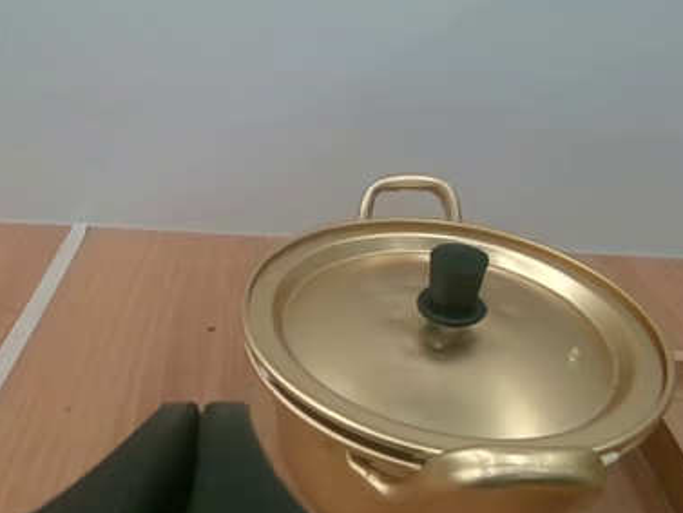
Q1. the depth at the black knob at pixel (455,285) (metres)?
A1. 0.280 m.

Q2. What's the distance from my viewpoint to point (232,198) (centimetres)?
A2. 48.6 cm.

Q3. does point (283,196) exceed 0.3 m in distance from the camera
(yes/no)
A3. Yes.

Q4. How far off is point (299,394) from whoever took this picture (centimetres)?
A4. 24.4 cm.

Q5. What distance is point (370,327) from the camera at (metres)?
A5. 0.285 m.

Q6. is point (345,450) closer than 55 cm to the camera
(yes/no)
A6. Yes.

